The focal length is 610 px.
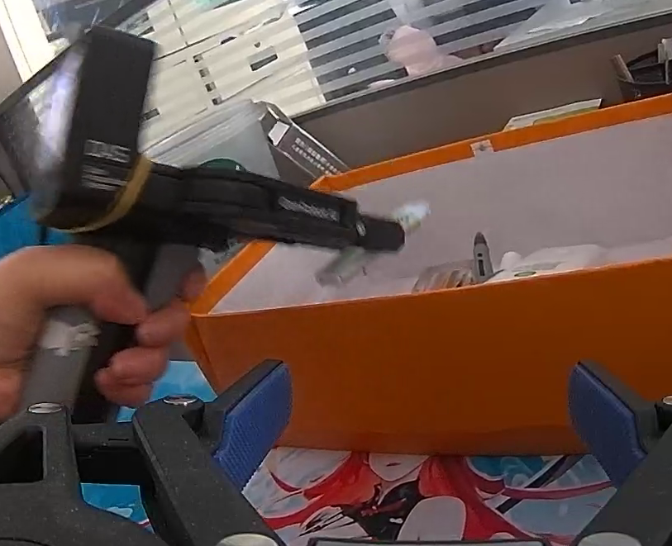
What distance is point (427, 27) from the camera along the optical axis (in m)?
0.551

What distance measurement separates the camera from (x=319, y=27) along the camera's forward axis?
0.608 m

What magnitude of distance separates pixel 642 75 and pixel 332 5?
0.319 meters

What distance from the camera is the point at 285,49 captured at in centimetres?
64.2

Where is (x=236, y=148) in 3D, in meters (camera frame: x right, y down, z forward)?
(-0.091, -0.111, 0.548)

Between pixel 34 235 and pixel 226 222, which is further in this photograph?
pixel 34 235

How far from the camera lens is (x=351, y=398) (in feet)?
1.026

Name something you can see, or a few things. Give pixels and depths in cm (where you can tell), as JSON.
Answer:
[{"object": "lighter", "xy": [412, 216]}, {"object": "anime-print mat", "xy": [417, 493], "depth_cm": 30.1}]

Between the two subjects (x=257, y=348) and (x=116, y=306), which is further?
(x=257, y=348)

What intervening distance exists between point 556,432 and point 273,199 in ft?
0.531

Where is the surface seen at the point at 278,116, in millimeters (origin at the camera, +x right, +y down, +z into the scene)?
(-56, -145, 563)

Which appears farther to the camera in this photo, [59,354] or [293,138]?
[293,138]

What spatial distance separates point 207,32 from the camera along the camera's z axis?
682 mm

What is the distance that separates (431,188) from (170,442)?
1.268ft

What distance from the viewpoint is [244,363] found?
345 mm

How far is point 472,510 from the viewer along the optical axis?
10.76 inches

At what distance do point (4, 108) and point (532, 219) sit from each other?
0.972 metres

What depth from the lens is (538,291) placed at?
0.228m
